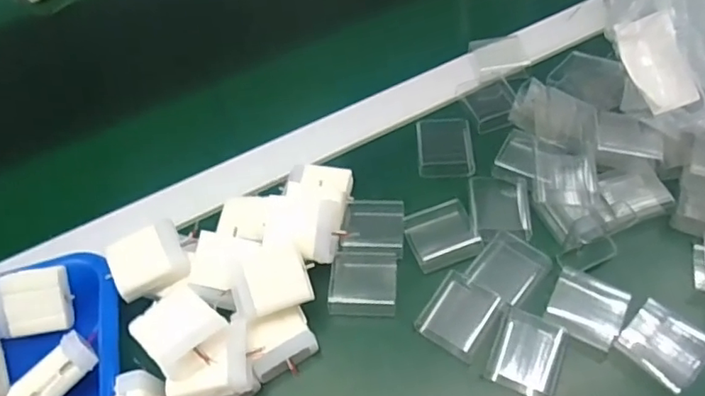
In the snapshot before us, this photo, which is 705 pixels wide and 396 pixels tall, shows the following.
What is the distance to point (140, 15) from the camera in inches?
28.02

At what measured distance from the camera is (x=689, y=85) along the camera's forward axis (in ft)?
1.248

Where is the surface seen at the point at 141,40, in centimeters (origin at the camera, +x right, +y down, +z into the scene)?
(-27.2, -20.4, 72.3)

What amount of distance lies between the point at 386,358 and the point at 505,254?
0.349ft

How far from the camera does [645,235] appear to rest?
1.293ft

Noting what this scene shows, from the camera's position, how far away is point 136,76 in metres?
0.731

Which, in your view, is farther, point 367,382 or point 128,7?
point 128,7

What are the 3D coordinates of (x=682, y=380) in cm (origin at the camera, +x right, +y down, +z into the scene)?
(19.6, 10.8, 33.4)

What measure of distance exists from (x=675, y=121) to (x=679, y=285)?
0.375 ft

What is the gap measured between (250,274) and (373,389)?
0.343 ft

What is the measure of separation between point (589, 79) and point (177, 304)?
1.165ft

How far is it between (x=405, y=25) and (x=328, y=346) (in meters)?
0.620

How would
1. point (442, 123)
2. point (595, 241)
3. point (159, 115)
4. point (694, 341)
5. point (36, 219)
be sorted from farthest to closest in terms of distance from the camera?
point (159, 115)
point (36, 219)
point (442, 123)
point (595, 241)
point (694, 341)

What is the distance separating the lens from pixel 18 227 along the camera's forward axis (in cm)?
64.1

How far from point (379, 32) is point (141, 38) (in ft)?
1.141

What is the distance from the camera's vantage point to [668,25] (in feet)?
1.246

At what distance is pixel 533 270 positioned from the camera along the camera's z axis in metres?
0.369

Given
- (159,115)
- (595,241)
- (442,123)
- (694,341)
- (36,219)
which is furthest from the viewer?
(159,115)

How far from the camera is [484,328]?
0.355m

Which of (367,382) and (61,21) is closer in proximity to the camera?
(367,382)

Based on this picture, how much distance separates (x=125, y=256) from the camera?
0.377 meters

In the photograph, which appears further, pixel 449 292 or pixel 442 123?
pixel 442 123

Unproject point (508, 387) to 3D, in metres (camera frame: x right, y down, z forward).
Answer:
(0.095, 0.115, 0.343)
